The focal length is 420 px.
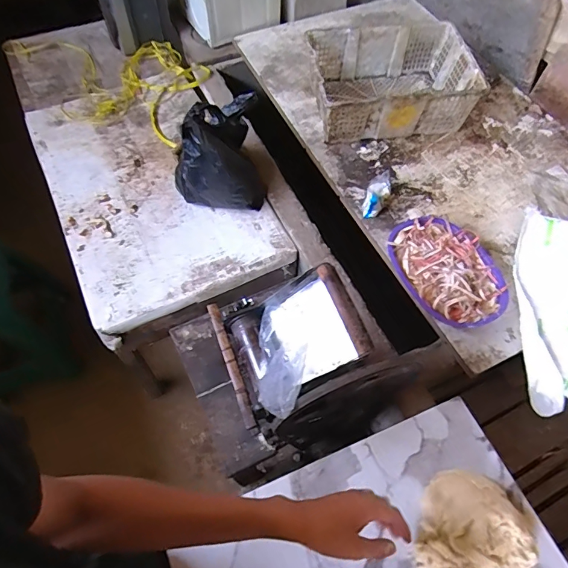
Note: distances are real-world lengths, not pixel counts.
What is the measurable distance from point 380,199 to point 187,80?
2.862ft

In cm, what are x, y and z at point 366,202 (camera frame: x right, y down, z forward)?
(22.5, -22.3, 114.9)

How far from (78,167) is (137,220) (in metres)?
0.273

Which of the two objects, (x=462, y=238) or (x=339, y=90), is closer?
(x=462, y=238)

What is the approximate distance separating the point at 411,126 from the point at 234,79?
701mm

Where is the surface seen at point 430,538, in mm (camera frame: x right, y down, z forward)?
(196, 341, 562)

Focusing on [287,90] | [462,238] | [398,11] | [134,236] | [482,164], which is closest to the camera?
[462,238]

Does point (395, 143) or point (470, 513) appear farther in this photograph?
point (395, 143)

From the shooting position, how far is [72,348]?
55.27 inches

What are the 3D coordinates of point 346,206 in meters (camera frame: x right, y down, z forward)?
(0.175, -0.218, 1.180)

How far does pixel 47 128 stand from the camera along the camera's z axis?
1382mm

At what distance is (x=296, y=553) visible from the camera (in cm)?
57.2

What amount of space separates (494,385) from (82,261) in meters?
1.121

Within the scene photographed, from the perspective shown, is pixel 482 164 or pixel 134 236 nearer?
pixel 134 236

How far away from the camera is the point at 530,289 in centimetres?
94.6

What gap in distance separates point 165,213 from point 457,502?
97.4 centimetres

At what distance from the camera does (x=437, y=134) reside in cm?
132.3

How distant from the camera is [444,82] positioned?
1379mm

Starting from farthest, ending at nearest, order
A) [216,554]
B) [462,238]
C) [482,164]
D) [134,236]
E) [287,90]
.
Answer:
[287,90], [482,164], [134,236], [462,238], [216,554]

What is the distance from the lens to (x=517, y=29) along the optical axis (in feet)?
4.721

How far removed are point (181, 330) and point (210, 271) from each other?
182 millimetres

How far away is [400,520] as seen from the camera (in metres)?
0.507

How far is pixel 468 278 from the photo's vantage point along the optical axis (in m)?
0.943
